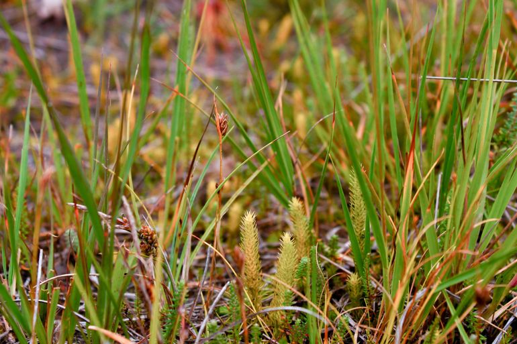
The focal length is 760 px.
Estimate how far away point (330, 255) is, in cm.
47.2
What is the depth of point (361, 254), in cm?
41.6
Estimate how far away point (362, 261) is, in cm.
41.4
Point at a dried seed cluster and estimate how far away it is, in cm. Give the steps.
Position in the image: (148, 241)
Edges: (145, 224), (150, 255)
Size in pixels = √((150 - 145)² + (255 - 224)²) = 31 px
Real size ≈ 1.6 cm
Distance = focal length · real size / size in pixels = 760 · 1.6 / 31 = 39.2 cm
